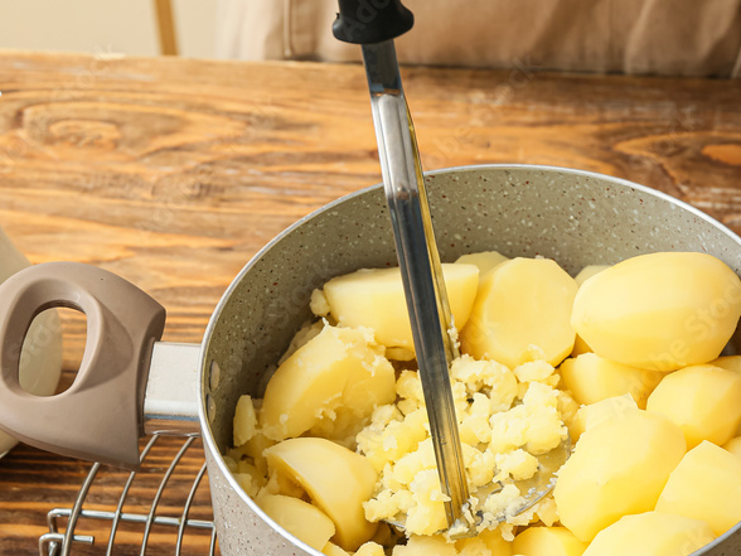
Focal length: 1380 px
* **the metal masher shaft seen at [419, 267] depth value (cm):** 42.8
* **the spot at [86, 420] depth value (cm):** 43.3
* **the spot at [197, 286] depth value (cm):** 63.0
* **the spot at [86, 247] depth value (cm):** 64.3
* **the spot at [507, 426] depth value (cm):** 49.5
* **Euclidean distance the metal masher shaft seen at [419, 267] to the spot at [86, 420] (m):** 0.115
